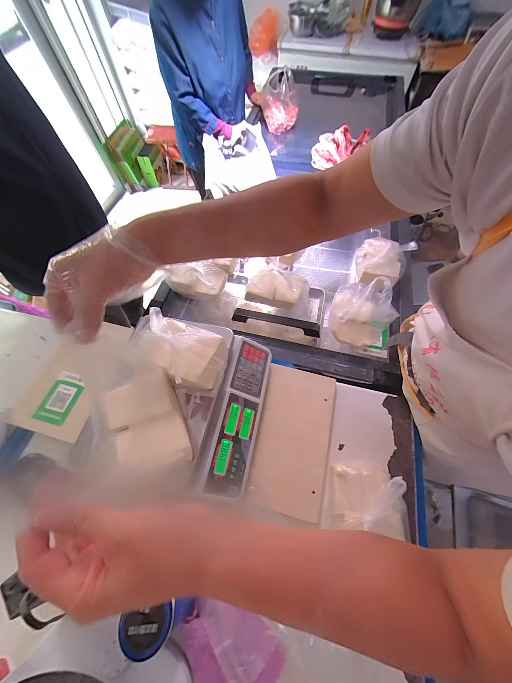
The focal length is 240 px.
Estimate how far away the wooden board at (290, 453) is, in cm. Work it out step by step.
Edge pixels: (308, 372), (280, 513)
True span ≈ 31.7 cm
Apparent span = √((308 − 280)² + (513 − 372)²) = 144 px
Depth = focal length × true span ÷ apparent span = 240 × 31.7 ÷ 144 = 52.8 cm
